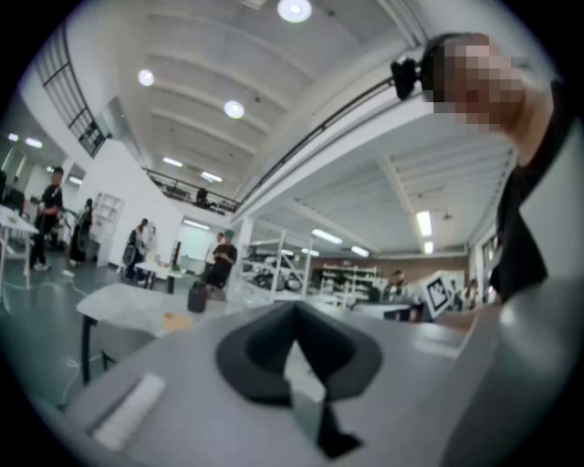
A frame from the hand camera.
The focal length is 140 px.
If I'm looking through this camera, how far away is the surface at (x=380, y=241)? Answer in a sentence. The surface at (x=380, y=241) sits about 15.3 feet away.
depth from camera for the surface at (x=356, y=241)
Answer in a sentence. It's about 15.0 feet away.
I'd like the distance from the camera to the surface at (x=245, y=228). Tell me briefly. 12.1 feet from the camera.
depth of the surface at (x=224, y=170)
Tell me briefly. About 23.9 feet from the camera.
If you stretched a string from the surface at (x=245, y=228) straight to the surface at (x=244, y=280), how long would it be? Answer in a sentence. My estimate is 4.9 feet.
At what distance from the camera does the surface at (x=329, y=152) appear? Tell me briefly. About 4.7 feet.
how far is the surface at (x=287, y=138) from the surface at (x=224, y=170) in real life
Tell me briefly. About 17.2 feet, straight-line.
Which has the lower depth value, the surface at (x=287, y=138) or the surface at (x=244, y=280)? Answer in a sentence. The nearer one is the surface at (x=244, y=280).
